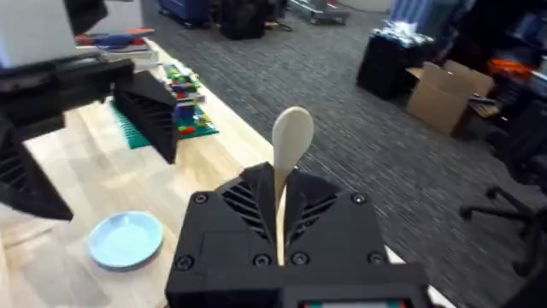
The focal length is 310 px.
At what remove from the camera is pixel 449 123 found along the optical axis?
9.122ft

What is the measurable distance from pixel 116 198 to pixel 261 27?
4034mm

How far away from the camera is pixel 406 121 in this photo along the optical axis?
2877mm

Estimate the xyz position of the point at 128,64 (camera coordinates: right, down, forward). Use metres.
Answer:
(-0.148, -0.085, 0.312)

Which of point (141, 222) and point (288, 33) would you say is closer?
point (141, 222)

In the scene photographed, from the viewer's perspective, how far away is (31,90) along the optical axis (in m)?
0.269

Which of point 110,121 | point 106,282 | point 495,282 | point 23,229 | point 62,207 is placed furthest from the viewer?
point 495,282

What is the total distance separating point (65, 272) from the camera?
0.335 m

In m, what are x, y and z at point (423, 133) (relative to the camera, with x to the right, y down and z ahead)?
(1.285, -0.137, 2.747)

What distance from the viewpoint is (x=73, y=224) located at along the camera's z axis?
382 mm

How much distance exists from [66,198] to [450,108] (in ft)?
9.737

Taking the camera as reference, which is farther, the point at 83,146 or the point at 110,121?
the point at 110,121

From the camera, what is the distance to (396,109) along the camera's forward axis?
3.050 meters

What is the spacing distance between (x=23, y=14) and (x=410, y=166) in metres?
2.365

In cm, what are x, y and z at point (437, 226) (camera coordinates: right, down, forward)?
(93.3, 44.9, 182.4)

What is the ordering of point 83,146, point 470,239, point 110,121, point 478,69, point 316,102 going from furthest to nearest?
1. point 478,69
2. point 316,102
3. point 470,239
4. point 110,121
5. point 83,146

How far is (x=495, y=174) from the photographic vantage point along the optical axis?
2.430 metres

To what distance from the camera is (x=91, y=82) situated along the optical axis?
29.8cm

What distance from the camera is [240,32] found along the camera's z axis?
3934 millimetres

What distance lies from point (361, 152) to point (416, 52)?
1.393 meters

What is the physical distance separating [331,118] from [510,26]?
2.175 meters

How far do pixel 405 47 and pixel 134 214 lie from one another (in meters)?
2.990

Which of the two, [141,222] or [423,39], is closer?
[141,222]
